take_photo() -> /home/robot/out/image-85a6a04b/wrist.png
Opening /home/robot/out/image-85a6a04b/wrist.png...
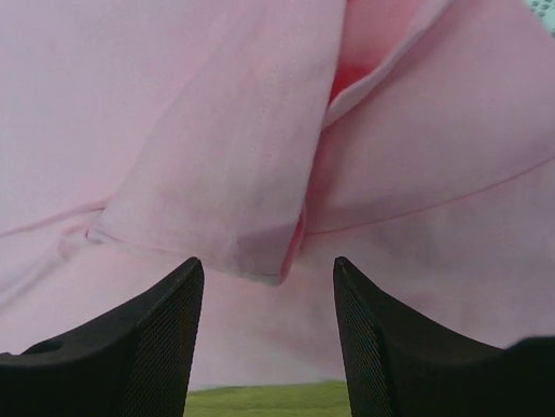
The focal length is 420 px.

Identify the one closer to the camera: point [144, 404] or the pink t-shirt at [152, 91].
point [144, 404]
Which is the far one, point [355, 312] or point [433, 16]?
point [433, 16]
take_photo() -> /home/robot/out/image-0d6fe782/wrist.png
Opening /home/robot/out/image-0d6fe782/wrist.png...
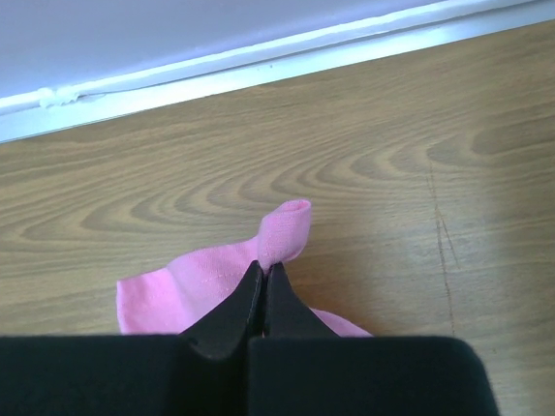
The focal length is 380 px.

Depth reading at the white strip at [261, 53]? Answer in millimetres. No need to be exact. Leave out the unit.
234
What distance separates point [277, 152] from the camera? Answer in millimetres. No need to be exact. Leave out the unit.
226
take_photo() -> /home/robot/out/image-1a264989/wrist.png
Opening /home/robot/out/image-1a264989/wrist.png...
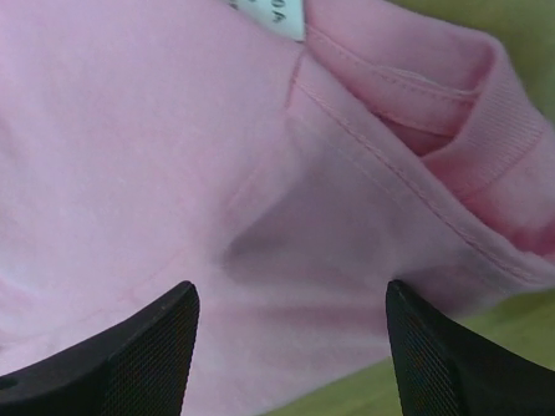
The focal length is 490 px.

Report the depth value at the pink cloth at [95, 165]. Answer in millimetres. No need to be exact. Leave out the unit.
171
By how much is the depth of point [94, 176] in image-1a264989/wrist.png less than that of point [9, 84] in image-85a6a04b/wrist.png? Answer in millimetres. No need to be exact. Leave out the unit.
58
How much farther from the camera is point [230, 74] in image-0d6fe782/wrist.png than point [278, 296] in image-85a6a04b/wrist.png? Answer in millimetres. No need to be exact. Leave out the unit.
42
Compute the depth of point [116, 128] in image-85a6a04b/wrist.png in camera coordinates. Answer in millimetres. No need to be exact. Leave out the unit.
210
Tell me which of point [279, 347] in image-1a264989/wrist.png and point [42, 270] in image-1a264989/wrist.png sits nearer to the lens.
point [279, 347] in image-1a264989/wrist.png
